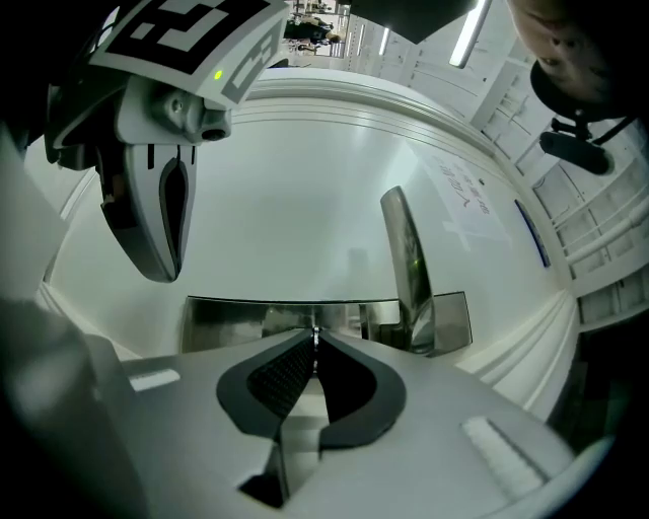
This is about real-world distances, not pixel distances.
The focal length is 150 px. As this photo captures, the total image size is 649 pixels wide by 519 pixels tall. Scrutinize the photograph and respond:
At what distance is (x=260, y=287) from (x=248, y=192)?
0.14 meters

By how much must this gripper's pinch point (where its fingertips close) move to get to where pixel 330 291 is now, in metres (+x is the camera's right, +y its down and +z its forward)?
(0.014, -0.017, 0.044)

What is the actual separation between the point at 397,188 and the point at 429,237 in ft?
0.39

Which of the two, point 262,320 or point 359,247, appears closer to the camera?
point 262,320

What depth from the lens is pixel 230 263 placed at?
0.15 metres

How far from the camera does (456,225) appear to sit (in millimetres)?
212

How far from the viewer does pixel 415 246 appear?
0.325ft

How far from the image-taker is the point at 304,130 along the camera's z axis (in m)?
0.29

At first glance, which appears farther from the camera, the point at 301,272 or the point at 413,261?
the point at 301,272

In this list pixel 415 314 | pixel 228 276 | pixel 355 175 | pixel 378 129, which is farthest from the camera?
pixel 378 129

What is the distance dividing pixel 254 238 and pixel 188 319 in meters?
0.11

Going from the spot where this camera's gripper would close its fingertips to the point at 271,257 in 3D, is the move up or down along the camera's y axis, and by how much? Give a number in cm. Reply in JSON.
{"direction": "up", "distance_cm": 5.0}

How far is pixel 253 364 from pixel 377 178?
28.1 centimetres

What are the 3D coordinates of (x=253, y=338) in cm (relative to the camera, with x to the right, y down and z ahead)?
(-6.1, 7.2, 11.7)

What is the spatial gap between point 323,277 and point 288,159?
0.21m

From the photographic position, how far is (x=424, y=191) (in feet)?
0.78

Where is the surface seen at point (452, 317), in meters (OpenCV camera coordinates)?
(0.156, 0.075, 0.143)

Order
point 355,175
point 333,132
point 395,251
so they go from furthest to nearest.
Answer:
1. point 333,132
2. point 355,175
3. point 395,251

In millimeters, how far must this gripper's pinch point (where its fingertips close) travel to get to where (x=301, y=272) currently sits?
63

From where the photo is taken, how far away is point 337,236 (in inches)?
7.03

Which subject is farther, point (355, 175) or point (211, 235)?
point (355, 175)

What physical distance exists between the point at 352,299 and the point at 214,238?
0.573 feet

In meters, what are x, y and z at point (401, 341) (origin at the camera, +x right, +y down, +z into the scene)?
(0.056, 0.061, 0.093)

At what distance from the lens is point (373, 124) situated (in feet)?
1.16

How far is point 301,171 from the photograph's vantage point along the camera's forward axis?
223 mm

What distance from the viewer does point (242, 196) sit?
19.3 centimetres

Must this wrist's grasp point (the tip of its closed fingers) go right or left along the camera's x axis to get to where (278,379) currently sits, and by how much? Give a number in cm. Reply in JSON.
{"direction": "left", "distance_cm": 1.7}
